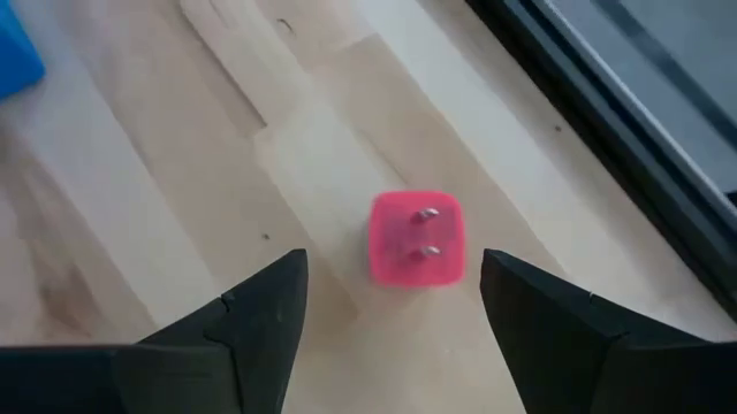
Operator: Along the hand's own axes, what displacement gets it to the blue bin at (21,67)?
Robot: 6.3 inches left; 2.2 inches up; 3.0 inches forward.
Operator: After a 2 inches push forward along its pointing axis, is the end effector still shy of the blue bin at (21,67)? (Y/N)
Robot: Y
